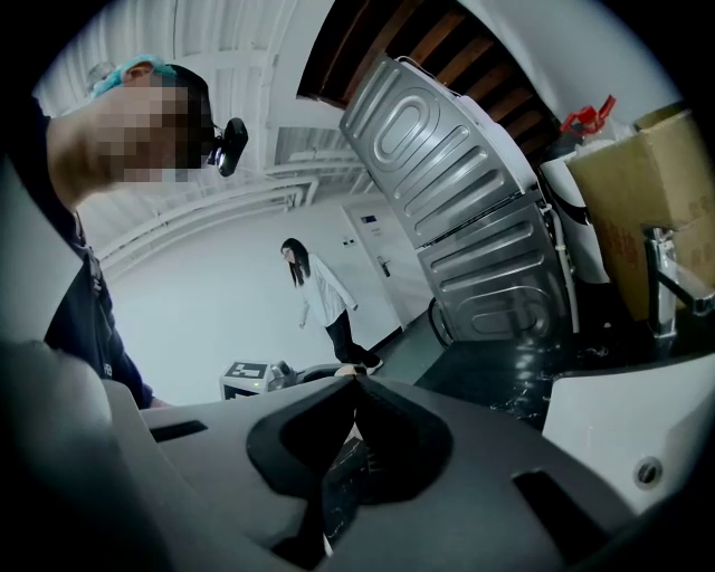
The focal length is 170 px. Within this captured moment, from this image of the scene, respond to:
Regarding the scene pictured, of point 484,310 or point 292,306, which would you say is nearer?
point 484,310

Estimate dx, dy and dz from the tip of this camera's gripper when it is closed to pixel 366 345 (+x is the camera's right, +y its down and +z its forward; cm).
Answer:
(13.6, 69.6, 204.0)

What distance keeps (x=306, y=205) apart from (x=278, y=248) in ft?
2.547

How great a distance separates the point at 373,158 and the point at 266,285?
163.6 centimetres

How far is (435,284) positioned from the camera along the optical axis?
0.717 meters

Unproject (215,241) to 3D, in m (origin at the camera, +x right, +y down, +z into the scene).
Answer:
(-1.626, -0.540, 1.556)

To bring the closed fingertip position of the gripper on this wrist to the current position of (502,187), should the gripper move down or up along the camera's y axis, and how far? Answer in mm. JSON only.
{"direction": "up", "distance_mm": 358}

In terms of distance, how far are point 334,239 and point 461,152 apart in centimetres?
197.3

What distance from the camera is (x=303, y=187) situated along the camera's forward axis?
1900mm

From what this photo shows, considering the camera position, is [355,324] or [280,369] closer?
[280,369]

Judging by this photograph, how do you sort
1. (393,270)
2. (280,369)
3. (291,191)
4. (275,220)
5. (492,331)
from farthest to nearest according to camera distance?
(393,270) → (275,220) → (291,191) → (492,331) → (280,369)

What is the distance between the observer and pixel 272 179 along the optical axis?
1.563m

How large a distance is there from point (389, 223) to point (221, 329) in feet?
9.307

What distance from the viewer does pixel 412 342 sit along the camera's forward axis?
1942mm

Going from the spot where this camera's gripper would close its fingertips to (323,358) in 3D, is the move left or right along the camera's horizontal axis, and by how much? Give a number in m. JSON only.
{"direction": "left", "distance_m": 0.386}

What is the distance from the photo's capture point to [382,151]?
62.6 centimetres

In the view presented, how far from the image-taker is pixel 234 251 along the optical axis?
64.80 inches

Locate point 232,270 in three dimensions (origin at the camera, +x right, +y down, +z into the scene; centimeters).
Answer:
(-136.9, -19.9, 160.8)

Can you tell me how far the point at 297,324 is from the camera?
1818mm

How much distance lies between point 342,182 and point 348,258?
1366mm

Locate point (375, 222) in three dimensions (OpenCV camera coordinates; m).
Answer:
(0.309, -1.091, 2.661)

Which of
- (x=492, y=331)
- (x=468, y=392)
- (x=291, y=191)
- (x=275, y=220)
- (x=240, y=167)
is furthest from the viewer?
(x=275, y=220)

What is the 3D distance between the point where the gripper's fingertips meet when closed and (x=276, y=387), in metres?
0.157

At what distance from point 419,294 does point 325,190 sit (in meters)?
2.267

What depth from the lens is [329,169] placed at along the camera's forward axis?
75.95 inches

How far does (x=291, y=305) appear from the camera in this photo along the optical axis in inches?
71.93
